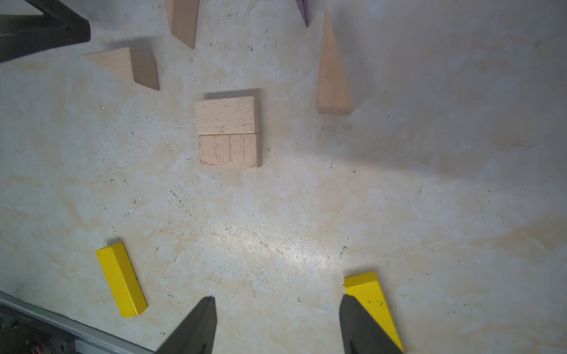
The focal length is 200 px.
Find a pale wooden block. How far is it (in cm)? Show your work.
Pixel: (225, 116)
Edges: (194, 116), (259, 114)
Apparent size = √((259 − 194)² + (116 − 114)²) = 65 px
Actual size ≈ 6.2 cm
Depth = focal length × actual size / apparent size = 200 × 6.2 / 65 = 19.1 cm
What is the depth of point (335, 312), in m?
0.203
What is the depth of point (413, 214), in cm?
16.9
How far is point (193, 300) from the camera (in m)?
0.246
